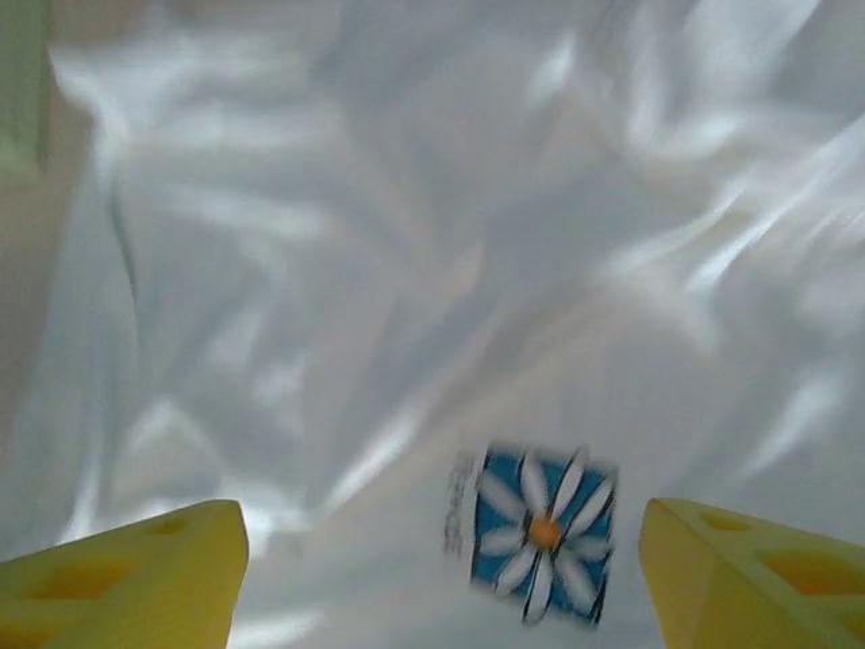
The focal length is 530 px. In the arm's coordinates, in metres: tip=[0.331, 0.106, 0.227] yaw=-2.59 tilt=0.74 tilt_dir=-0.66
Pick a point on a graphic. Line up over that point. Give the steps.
Graphic: at (541, 534)
Spot straight below the gripper: (558, 475)
Offset right in the picture ~ -0.011 m
Offset up in the picture ~ -0.030 m
Picture right, in the arm's axes = (cos(yaw), sin(yaw)) = (cos(-2.59), sin(-2.59)) = (-0.852, -0.524)
Picture up, in the arm's axes = (-sin(yaw), cos(yaw)) = (0.524, -0.852)
Move = offset right * picture right + offset up * picture up = -0.011 * (-0.852, -0.524) + (-0.030) * (0.524, -0.852) = (-0.006, 0.031) m
New position = tip + move = (0.331, 0.106) + (-0.006, 0.031) = (0.325, 0.137) m
Length of the move = sqrt((-0.006)**2 + 0.031**2) = 0.032 m
Lined up before the move (within 0.02 m)? 0.032 >= 0.02, so no
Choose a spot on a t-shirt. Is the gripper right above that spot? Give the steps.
T-shirt: at (407, 244)
Spot straight below the gripper: (558, 475)
Offset right in the picture ~ -0.082 m
Offset up in the picture ~ 0.136 m
Picture right, in the arm's axes = (cos(yaw), sin(yaw)) = (cos(-2.59), sin(-2.59)) = (-0.852, -0.524)
Picture up, in the arm's axes = (-sin(yaw), cos(yaw)) = (0.524, -0.852)
Move = offset right * picture right + offset up * picture up = -0.082 * (-0.852, -0.524) + 0.136 * (0.524, -0.852) = (0.141, -0.073) m
New position = tip + move = (0.331, 0.106) + (0.141, -0.073) = (0.472, 0.033) m
Length of the move = sqrt(0.141**2 + (-0.073)**2) = 0.159 m
Lined up (within 0.02 m)? 0.159 >= 0.02, so no
